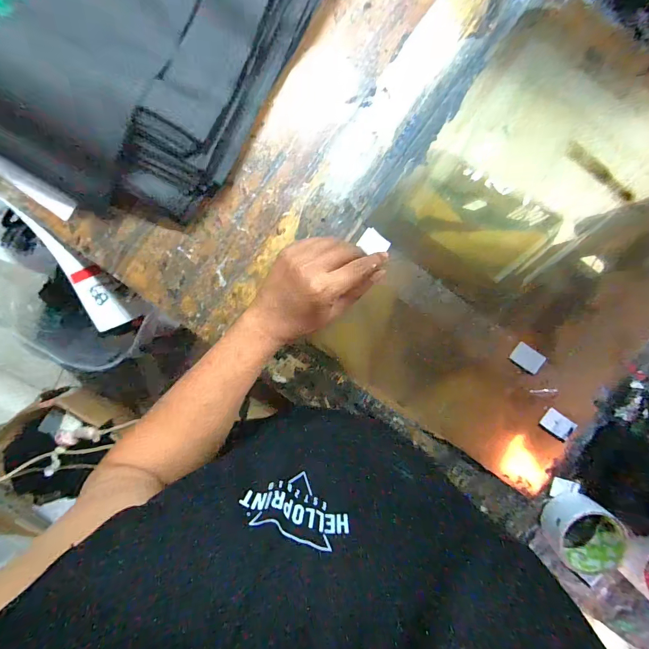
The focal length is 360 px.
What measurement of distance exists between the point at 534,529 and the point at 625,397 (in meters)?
0.22

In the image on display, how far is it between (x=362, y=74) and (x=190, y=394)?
44.9 centimetres

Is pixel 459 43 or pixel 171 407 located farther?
pixel 459 43

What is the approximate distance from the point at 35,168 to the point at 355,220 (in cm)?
40.5

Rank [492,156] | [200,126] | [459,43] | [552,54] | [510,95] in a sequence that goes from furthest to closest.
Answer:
[492,156] > [510,95] > [552,54] > [459,43] > [200,126]

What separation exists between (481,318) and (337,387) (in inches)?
13.34

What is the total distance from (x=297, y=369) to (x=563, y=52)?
0.63m

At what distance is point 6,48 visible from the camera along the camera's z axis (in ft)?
1.26

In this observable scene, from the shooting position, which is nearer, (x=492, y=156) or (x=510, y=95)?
(x=510, y=95)

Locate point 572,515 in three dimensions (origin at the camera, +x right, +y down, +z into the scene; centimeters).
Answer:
(31.1, 24.0, 45.7)

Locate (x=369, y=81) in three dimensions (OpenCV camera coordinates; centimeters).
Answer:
(5.9, -31.8, 47.4)

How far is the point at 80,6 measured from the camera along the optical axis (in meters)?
0.39

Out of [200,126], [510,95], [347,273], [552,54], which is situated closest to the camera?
[347,273]

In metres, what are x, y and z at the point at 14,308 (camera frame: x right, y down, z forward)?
(-1.213, -0.061, 1.419)

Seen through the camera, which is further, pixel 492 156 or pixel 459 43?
pixel 492 156

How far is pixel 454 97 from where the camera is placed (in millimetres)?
476

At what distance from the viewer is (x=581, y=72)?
0.56 meters

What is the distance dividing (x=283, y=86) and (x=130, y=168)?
219 mm

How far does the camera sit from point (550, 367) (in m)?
0.56

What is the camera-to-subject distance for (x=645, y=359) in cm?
49.2

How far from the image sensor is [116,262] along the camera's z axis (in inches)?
18.84

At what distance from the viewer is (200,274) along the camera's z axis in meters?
0.48

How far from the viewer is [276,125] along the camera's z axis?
471mm
